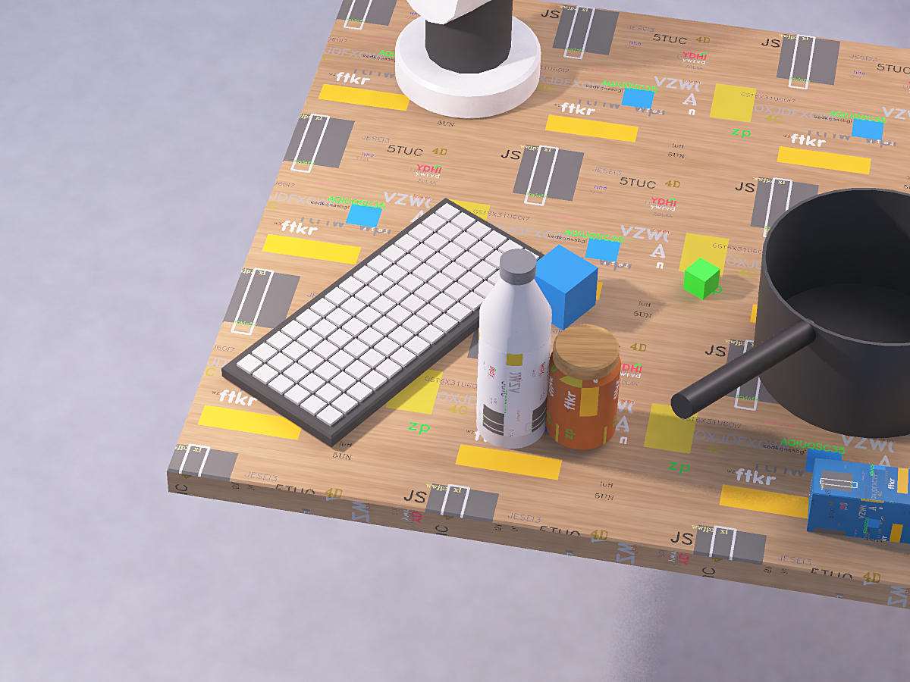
Give the depth of the spot at (783, 245) relative to the camera. Use m.
2.33
The cube @ (566, 285) — depth (m)?
2.34
What depth would a depth sensor at the camera report for the bottle @ (513, 355) (m)?
2.18
Give the depth of the spot at (412, 86) relative to the camera. Use m.
2.57
Tell me if the jar @ (583, 387) is nearer to the camera than 1.6m. (yes/no)
no
How far is the spot at (486, 223) from where the picture was taken (m)?
2.44
the spot at (476, 229) vs the spot at (51, 425), which is further away
spot at (51, 425)
What distance separates the spot at (205, 376) from the camera (m)?
2.32
